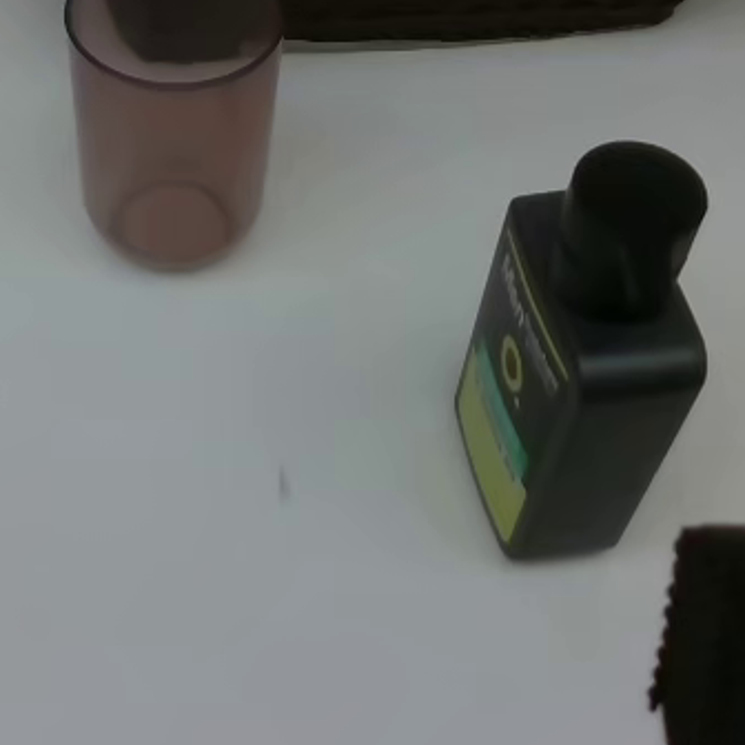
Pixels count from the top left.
Compute the lateral displacement of the mauve cup at x=176, y=25 from the center of the fingertips. Roughly is fine.
10 millimeters to the left
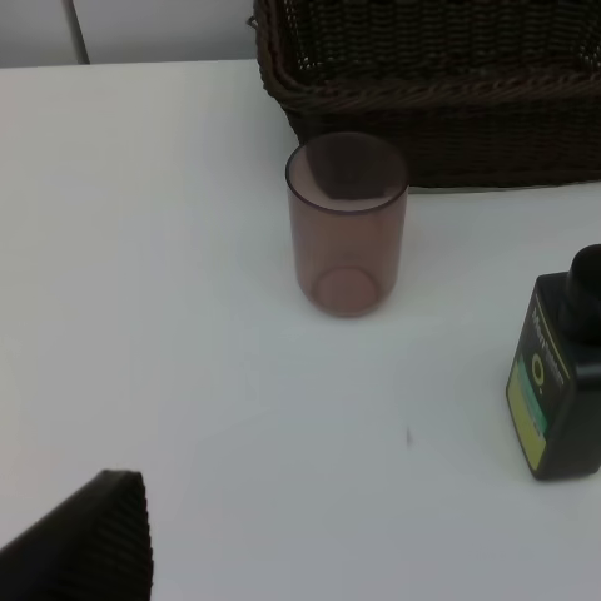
Compute the lateral displacement of the label at x=540, y=374 from the center of the fingertips. Roughly is fine.
84 millimeters to the right
